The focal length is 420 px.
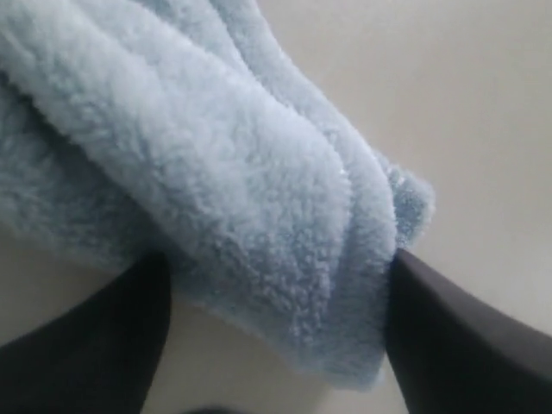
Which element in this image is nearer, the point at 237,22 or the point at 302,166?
the point at 302,166

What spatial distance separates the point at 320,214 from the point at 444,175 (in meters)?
0.088

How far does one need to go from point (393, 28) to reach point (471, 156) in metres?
0.061

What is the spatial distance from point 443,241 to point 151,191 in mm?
122

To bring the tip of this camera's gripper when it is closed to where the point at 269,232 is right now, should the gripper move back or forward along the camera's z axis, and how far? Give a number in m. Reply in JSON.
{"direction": "back", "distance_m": 0.021}

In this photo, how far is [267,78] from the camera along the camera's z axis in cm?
12.5

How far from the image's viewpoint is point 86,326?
75 millimetres

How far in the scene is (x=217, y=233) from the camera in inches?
3.67

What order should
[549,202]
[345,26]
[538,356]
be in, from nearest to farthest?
[538,356], [345,26], [549,202]

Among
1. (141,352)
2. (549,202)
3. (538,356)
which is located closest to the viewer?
(538,356)

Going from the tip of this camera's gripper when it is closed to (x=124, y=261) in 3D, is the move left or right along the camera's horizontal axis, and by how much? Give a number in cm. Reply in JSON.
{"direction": "left", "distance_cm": 4.2}

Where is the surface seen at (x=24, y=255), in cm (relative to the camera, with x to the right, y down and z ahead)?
(-6.6, 1.8, 11.3)

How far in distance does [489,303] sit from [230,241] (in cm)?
12.9

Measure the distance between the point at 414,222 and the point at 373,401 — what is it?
0.064 metres

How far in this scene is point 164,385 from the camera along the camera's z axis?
124 millimetres

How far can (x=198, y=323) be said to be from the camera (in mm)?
129

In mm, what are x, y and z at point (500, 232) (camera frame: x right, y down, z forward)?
(94, 19, 179)

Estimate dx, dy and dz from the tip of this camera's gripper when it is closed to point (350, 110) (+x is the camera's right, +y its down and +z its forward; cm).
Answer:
(2.7, -6.0, 3.8)

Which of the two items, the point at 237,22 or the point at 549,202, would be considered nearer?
the point at 237,22

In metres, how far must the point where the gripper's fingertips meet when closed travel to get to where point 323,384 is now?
0.044

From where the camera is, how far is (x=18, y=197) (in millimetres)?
98

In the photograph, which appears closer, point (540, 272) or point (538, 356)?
point (538, 356)

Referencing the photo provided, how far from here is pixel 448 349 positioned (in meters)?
0.078

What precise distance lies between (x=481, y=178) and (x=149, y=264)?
0.459 ft

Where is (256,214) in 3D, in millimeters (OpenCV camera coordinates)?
(-4, 6, 97)

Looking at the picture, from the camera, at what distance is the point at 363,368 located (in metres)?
0.115

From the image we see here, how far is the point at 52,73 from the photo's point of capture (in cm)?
8.4
